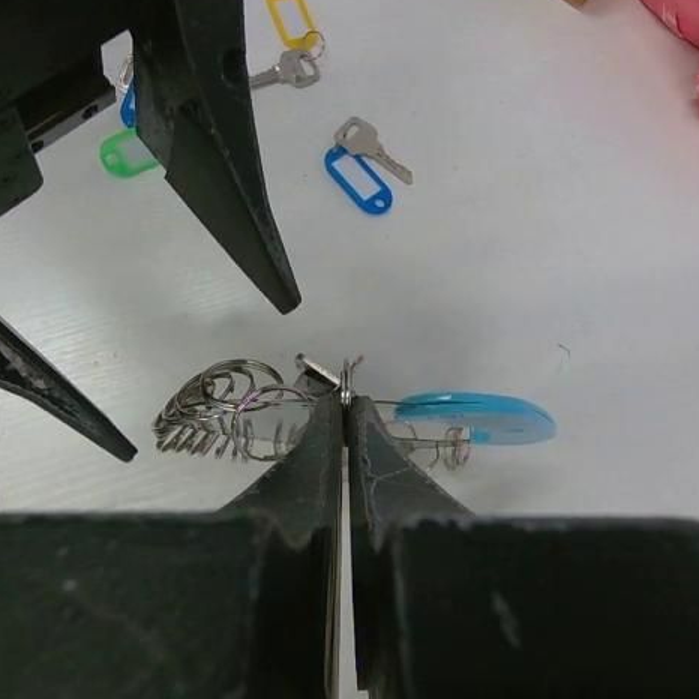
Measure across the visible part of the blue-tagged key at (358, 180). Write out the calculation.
True span ≈ 4.8 cm
Edge pixels: (330, 149), (386, 210)
Span in the image = √((386 - 330)² + (210 - 149)²) = 83 px
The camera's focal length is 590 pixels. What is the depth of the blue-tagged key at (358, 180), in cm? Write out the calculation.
Distance = focal length · true span / span in the image = 590 · 4.8 / 83 = 34.1 cm
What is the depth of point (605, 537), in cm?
3.3
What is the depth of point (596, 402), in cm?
32.7
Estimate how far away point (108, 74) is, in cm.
32.6
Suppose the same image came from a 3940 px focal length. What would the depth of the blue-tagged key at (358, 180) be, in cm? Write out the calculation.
Distance = focal length · true span / span in the image = 3940 · 4.8 / 83 = 227.9 cm
